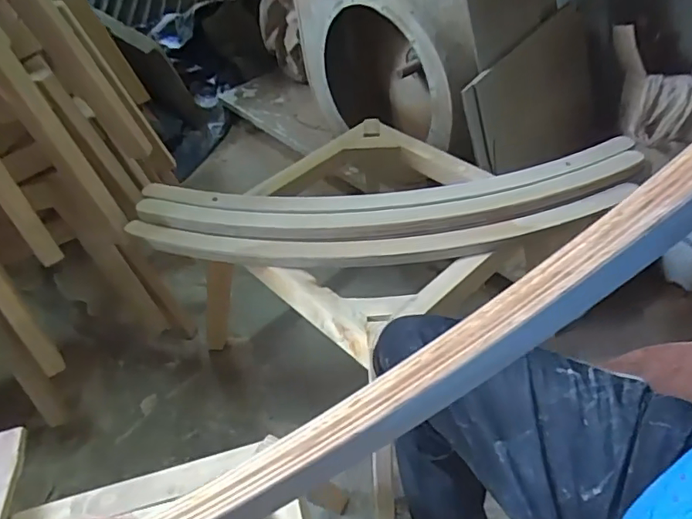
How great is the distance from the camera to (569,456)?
1.709 feet

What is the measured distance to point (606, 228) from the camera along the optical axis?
31.2 cm

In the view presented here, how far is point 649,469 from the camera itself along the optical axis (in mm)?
471

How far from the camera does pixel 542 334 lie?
0.331 metres

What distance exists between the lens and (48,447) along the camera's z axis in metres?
1.088

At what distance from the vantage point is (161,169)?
116.0 centimetres

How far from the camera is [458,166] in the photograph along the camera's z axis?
1051 mm

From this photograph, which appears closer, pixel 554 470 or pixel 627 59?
pixel 554 470

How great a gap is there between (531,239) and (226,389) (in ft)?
2.291

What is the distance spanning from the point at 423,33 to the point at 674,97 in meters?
0.618

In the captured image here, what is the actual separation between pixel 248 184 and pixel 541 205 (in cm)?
113.7

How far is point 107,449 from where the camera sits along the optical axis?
1096 mm

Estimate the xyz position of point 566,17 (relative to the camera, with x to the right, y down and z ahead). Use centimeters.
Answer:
(59.6, -65.4, 145.1)

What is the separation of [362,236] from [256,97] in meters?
1.178

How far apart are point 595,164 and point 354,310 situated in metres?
0.522

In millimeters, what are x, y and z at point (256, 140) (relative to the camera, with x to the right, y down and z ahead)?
(-313, -416, 1885)

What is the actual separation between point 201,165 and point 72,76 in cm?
89.1

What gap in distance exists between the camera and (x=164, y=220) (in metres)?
0.924

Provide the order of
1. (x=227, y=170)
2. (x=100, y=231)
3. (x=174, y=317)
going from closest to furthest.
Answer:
(x=100, y=231)
(x=174, y=317)
(x=227, y=170)

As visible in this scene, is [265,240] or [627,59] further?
[627,59]

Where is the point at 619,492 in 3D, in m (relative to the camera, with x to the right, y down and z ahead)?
(0.243, 0.207, 0.477)

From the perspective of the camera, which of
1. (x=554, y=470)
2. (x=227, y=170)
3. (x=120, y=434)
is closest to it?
(x=554, y=470)

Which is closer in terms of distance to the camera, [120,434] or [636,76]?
[120,434]
